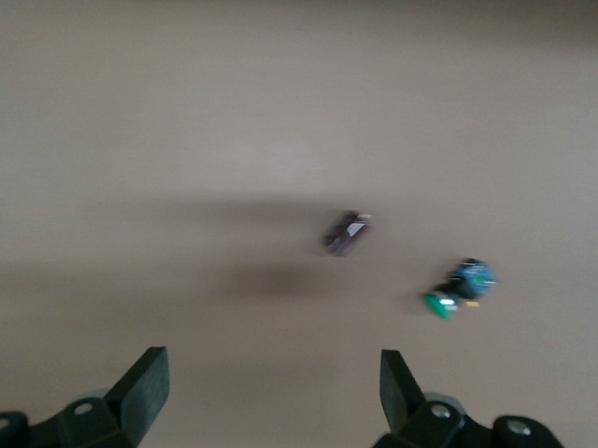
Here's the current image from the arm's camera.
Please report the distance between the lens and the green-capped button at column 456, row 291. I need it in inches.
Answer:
Roughly 16.9 inches.
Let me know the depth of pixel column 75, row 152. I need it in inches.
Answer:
About 15.9 inches from the camera.
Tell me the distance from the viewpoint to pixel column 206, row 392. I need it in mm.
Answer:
It's 449 millimetres away.
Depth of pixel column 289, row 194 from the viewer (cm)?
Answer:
42.4 centimetres or so.
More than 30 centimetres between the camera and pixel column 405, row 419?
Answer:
No.
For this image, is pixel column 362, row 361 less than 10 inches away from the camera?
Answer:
No.
